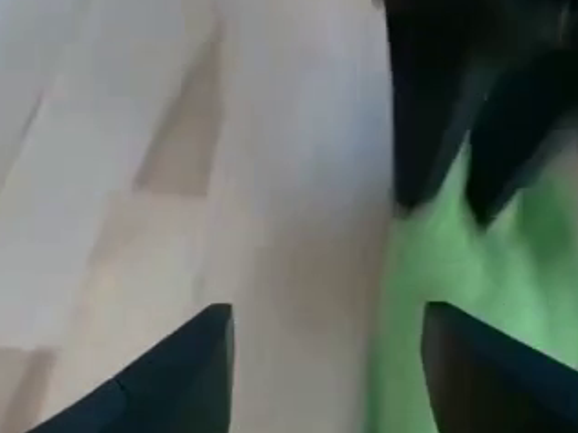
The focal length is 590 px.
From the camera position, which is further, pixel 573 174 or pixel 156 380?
pixel 573 174

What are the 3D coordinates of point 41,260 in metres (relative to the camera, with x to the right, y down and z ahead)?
(-0.092, 0.016, 0.218)

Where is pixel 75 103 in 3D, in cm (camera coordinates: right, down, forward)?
(-9.6, -5.1, 26.5)

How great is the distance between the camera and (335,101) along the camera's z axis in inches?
10.74

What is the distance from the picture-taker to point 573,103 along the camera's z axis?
0.664 feet

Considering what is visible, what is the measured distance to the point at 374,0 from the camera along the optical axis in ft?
1.042

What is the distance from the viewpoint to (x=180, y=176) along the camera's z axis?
0.800ft

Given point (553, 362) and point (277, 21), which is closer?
point (553, 362)

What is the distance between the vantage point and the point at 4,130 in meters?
0.254

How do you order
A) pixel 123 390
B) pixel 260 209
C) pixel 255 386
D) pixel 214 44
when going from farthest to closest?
pixel 214 44 > pixel 260 209 > pixel 255 386 > pixel 123 390

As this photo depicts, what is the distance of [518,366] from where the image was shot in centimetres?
7.7

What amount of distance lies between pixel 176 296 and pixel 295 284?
0.142 feet

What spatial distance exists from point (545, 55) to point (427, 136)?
0.160ft

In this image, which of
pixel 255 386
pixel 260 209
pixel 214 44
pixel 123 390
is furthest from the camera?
pixel 214 44

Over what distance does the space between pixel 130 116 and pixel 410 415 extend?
0.170 m

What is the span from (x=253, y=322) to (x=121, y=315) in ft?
0.153

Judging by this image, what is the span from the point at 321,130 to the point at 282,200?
0.042 metres

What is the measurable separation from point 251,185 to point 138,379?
17.3cm

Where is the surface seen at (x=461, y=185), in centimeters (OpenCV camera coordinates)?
(6.7, -1.2, 23.3)

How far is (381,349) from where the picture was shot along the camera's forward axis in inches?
8.03

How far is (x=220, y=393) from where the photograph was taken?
3.49 inches

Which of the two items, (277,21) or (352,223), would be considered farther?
(277,21)

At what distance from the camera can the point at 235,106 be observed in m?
0.268
